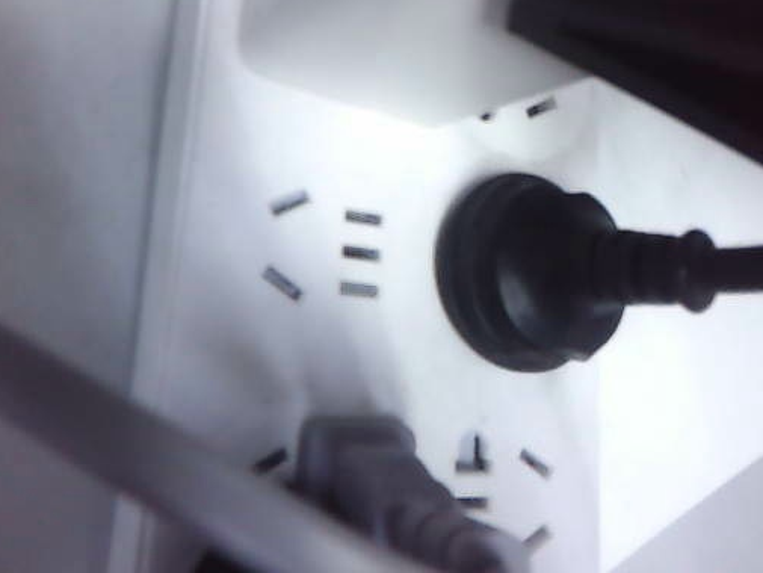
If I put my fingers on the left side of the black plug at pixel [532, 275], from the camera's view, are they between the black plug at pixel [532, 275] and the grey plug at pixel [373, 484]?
yes
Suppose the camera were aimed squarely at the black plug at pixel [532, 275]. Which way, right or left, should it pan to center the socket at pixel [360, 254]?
left
